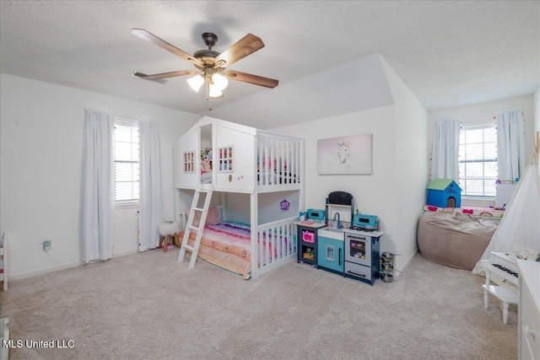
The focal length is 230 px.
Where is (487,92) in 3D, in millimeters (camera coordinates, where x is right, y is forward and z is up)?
(3278, 3531, 1324)

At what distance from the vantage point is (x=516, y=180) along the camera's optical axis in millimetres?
3680

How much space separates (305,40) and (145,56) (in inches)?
66.1

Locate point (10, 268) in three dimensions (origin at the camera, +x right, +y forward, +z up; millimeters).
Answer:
(-3250, 2932, -1110)

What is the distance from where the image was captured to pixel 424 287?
269 cm

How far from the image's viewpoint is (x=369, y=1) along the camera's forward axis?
1.67 meters

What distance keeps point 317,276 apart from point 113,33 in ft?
11.0

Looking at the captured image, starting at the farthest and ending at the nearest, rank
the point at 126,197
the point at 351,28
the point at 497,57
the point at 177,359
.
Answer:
the point at 126,197 > the point at 497,57 > the point at 351,28 > the point at 177,359

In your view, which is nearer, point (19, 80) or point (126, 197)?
point (19, 80)

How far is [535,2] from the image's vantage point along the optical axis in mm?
1693

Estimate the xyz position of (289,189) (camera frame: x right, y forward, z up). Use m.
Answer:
(0.31, 3.63, -0.14)

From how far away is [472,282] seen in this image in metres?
2.79

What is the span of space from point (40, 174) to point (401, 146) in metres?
4.84

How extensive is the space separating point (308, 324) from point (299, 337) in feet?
0.64

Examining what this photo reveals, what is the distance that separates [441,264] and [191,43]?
13.8ft

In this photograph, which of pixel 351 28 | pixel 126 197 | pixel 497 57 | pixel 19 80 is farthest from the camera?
pixel 126 197

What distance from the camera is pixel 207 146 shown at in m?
4.93

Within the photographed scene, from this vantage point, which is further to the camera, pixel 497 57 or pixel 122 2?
pixel 497 57

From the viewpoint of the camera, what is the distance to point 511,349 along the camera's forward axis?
170 centimetres

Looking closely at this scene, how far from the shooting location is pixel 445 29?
2.01 metres

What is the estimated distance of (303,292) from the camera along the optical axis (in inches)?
101

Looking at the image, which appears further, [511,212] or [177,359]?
[511,212]

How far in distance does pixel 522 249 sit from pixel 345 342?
6.93ft
